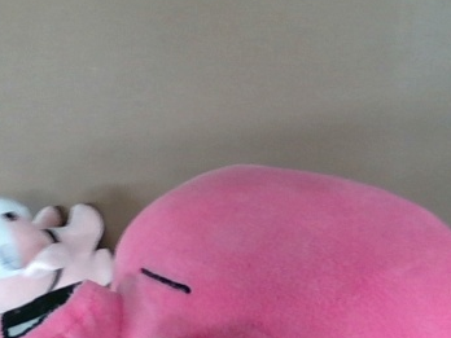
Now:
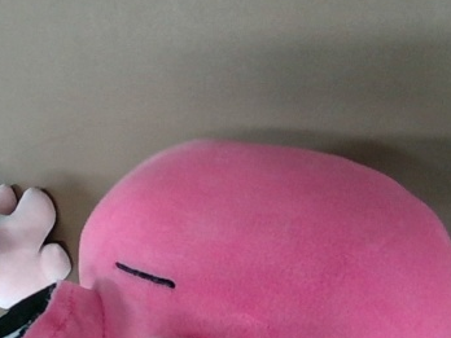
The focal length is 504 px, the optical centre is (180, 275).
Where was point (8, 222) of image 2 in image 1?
[67, 230]
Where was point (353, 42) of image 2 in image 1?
[348, 50]
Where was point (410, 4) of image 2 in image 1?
[384, 21]
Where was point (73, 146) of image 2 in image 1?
[118, 162]
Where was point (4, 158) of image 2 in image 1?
[47, 184]
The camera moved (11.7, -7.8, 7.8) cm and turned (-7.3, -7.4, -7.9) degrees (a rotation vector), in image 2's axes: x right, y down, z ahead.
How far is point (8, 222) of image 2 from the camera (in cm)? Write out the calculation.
In image 1: (67, 230)
Lens distortion: small
With the camera's turn undone = (67, 230) rotated by (7.3, 7.4, 7.9) degrees = (144, 155)
Disparity in x = 144 - 8 = 136 px
Pixels from centre = 144 - 180 = -36 px
Depth = (focal length * move right - pixels from centre * move ahead) / disparity = (504 * 11.7 - (-36) * 7.8) / 136 = (5896.8 - (-280.8)) / 136 = 6177.6 / 136 = 45.4 cm
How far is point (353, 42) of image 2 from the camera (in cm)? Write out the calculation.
In image 1: (348, 50)
Lens distortion: small
With the camera's turn undone = (348, 50) rotated by (7.3, 7.4, 7.9) degrees = (478, -15)
Disparity in x = 478 - 353 = 125 px
Pixels from centre = 478 - 180 = 298 px
Depth = (focal length * move right - pixels from centre * move ahead) / disparity = (504 * 11.7 - 298 * 7.8) / 125 = (5896.8 - 2324.4) / 125 = 3572.4 / 125 = 28.6 cm
